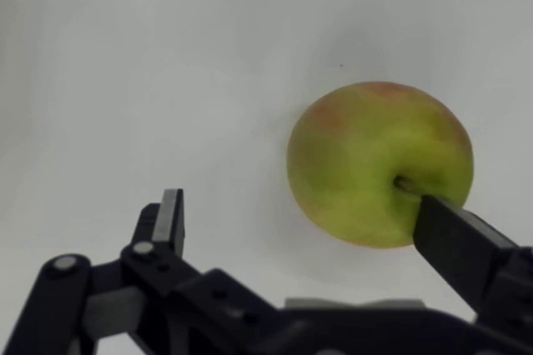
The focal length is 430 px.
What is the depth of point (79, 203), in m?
0.227
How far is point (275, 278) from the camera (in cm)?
24.0
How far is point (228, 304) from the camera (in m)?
0.087
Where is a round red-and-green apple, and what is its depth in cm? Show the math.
Location: (379, 138)
Edge pixels: (326, 94), (416, 213)
Apparent size = √((416 - 326)² + (213 - 94)²) = 149 px
Physical size ≈ 5.9 cm
Distance = focal length · physical size / apparent size = 430 · 5.9 / 149 = 17.0 cm
